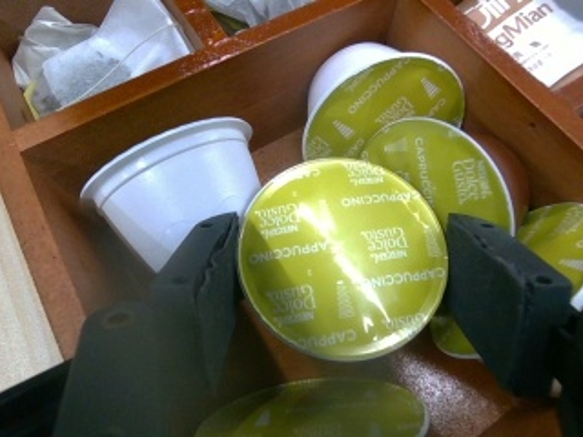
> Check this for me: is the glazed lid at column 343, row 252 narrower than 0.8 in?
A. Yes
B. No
B.
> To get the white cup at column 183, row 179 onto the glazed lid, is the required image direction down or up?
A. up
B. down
B.
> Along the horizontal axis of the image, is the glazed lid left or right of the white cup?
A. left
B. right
B.
